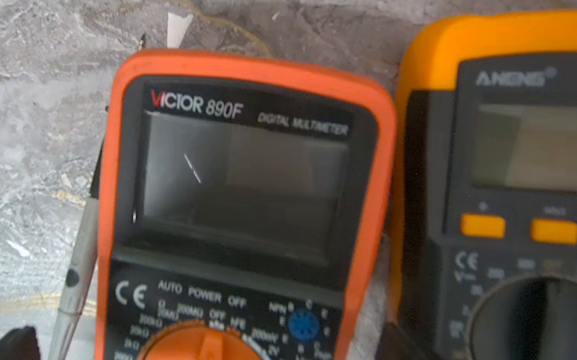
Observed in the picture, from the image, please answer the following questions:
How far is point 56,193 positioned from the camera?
14.2 centimetres

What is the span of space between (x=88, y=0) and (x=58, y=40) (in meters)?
0.020

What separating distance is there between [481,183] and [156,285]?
9.6 centimetres

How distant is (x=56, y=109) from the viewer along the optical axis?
13.6 cm

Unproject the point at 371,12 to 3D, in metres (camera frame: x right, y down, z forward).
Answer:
(0.028, -0.056, 0.134)

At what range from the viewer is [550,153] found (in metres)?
0.114

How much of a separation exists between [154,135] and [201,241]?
0.032 metres

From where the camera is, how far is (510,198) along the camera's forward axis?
11.6cm

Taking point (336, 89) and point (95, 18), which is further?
point (95, 18)

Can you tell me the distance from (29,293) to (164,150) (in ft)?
0.356

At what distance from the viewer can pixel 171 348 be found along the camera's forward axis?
0.365 feet

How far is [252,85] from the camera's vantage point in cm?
9.8

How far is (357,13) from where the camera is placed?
13.4 centimetres

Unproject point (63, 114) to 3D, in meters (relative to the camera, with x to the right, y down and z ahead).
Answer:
(-0.094, -0.025, 0.136)

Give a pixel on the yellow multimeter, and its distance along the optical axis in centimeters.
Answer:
(560, 158), 11.5 centimeters

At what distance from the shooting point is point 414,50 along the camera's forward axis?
12.1 centimetres

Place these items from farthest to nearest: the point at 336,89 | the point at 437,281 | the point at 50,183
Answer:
1. the point at 50,183
2. the point at 437,281
3. the point at 336,89

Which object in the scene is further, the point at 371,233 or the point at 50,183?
the point at 50,183
